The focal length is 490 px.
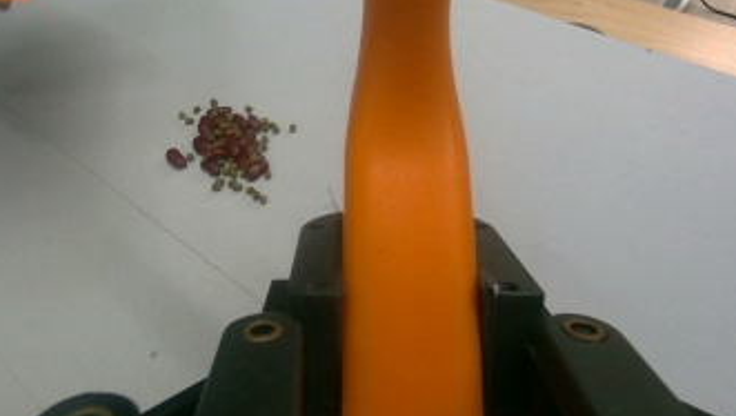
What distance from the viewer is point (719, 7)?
1556mm

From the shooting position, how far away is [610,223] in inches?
9.80

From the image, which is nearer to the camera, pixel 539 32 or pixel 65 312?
pixel 65 312

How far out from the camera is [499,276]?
8.1 cm

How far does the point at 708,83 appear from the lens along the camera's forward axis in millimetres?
317

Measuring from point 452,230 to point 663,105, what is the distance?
28.4cm

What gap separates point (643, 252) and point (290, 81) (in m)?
0.232

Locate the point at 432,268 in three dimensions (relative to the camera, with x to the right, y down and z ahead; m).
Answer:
(0.011, 0.010, 0.081)

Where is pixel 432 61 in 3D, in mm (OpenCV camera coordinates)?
(13, -29, 96)

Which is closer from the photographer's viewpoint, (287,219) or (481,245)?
(481,245)

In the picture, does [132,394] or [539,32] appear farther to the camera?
[539,32]

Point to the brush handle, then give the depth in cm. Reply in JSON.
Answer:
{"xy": [412, 236], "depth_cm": 8.4}

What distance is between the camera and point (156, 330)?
21.4 centimetres

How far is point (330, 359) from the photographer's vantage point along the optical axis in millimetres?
77

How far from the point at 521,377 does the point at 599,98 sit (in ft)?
0.911

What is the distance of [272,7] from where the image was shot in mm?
384

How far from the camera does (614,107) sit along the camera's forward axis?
0.998ft
